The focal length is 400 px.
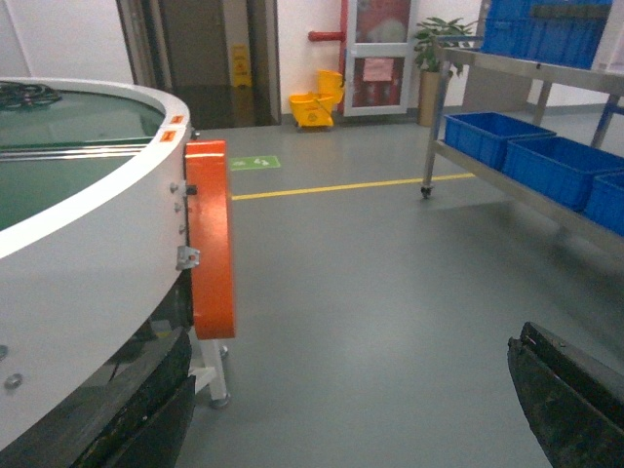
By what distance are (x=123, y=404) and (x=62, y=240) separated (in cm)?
53.5

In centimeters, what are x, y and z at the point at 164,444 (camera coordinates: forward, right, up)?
(10.8, -4.3, -5.5)

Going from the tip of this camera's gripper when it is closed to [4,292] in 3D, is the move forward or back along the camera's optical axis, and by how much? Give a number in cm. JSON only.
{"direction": "forward", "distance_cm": 35.0}

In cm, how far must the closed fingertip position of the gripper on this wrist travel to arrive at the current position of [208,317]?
79.3

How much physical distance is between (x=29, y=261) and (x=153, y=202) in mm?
251

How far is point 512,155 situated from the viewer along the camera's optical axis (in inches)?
72.29

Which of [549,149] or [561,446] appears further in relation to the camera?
[549,149]

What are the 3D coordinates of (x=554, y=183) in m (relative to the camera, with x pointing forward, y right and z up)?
(1.638, 0.967, 0.253)

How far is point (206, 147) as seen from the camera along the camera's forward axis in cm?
84.8

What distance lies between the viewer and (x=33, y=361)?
494 millimetres

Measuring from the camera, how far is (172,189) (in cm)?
76.3

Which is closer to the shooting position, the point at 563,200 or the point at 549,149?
the point at 563,200

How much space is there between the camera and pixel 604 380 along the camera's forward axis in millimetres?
93

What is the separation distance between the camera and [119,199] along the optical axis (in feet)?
1.99

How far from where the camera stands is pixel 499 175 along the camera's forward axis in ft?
6.23

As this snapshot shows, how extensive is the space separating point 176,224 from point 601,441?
794 mm

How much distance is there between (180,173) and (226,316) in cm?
31.8

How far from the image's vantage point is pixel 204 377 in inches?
44.89

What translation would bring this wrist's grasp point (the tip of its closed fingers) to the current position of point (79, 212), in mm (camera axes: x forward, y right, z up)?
(446, -347, 68)

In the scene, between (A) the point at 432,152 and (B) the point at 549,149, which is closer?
(B) the point at 549,149

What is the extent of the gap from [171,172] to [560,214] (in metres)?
1.50

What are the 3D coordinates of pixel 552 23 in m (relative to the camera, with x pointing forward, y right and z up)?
(1.659, 0.972, 0.935)

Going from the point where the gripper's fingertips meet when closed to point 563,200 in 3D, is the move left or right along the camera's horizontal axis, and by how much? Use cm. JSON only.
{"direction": "right", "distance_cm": 98.0}

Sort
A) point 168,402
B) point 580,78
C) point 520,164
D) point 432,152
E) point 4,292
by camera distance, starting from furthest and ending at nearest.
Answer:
point 432,152
point 520,164
point 580,78
point 4,292
point 168,402

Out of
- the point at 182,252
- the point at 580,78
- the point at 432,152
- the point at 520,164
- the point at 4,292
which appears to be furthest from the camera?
the point at 432,152

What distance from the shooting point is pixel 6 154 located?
87.2 cm

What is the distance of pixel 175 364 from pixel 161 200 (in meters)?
0.70
